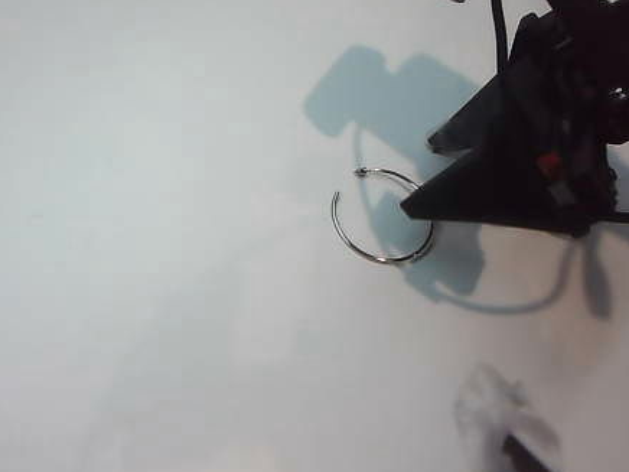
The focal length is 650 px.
Q: To get my fingers lined up with the hook located at (362, 172), which way and how far do I move sideways?
A: 0.048 meters to the right
